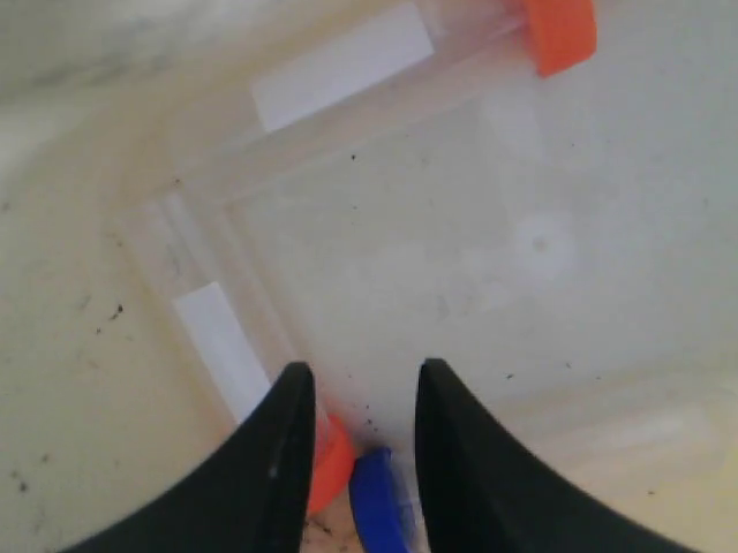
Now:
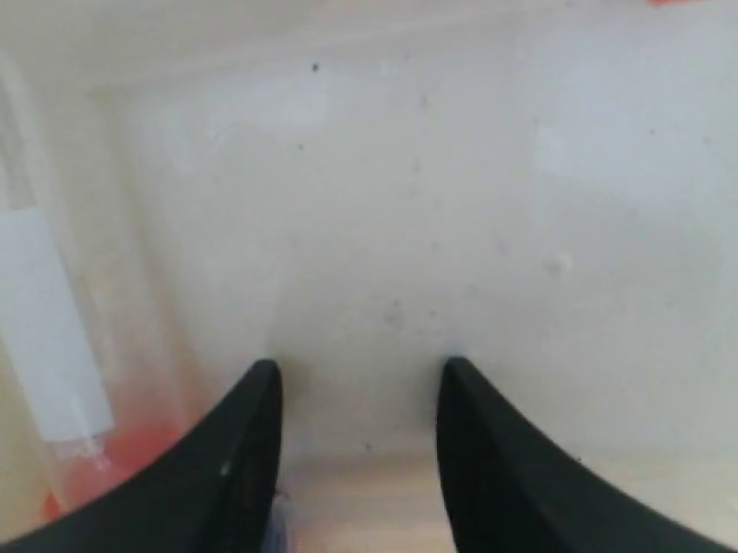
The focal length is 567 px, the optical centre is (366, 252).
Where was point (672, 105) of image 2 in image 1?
[572, 157]
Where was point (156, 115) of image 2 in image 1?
[278, 228]
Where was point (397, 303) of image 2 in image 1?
[442, 307]
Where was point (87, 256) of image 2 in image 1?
[250, 319]
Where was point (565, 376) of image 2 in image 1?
[559, 331]
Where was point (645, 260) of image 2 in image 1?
[585, 248]
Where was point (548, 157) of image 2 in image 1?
[510, 201]
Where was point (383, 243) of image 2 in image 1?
[425, 272]
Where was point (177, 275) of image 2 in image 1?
[304, 320]
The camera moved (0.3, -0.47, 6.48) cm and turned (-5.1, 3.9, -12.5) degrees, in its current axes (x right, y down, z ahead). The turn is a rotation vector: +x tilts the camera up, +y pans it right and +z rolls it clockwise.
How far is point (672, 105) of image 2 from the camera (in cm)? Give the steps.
Same point in image 1: (572, 157)
Lens distortion: small
With the camera's turn undone = (572, 157) rotated by (5.1, -3.9, 12.5) degrees = (553, 150)
Disparity in x = 553 - 672 = -119 px
Pixels from centre = 553 - 366 = 187 px
Depth = (focal length * move right - pixels from centre * move ahead) / disparity = (567 * 0.3 - 187 * 6.48) / (-119) = (170.1 - 1211.76) / (-119) = -1041.66 / (-119) = 8.8 cm
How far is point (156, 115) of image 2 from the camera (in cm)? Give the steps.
Same point in image 1: (278, 228)
Lens distortion: small
With the camera's turn undone = (278, 228) rotated by (5.1, -3.9, 12.5) degrees = (250, 154)
Disparity in x = 250 - 156 = 94 px
Pixels from centre = 250 - 366 = -116 px
Depth = (focal length * move right - pixels from centre * move ahead) / disparity = (567 * 0.3 - (-116) * 6.48) / 94 = (170.1 - (-751.68)) / 94 = 921.78 / 94 = 9.8 cm
